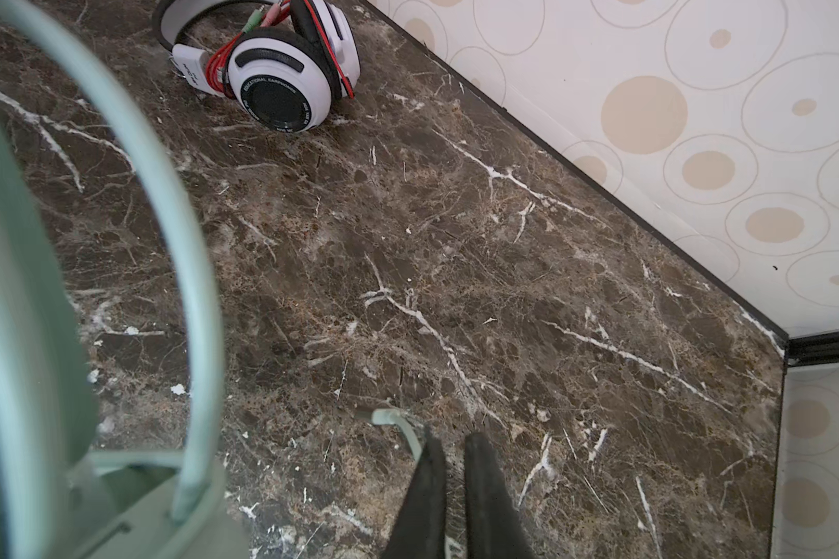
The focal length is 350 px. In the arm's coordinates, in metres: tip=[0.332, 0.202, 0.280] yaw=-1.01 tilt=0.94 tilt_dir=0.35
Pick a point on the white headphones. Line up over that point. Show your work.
White headphones: pixel (285, 71)
Going straight down, the gripper lands at: (374, 436)
Offset right in the picture ≈ -0.118 m
Offset up in the picture ≈ 0.299 m
Picture right, in the arm's axes = (cos(yaw), sin(yaw)) = (cos(-1.01), sin(-1.01)) = (0.532, -0.847)
Picture up, in the arm's axes = (-sin(yaw), cos(yaw)) = (0.847, 0.532)
Move = offset right * picture right + offset up * picture up = -0.118 * (0.532, -0.847) + 0.299 * (0.847, 0.532) = (0.190, 0.259) m
Goal = tip + move = (0.332, 0.202) + (0.190, 0.259) = (0.522, 0.461) m
Length of the move = sqrt(0.190^2 + 0.259^2) = 0.321 m
Lined up to begin with (within 0.02 m)? 0.321 >= 0.02, so no
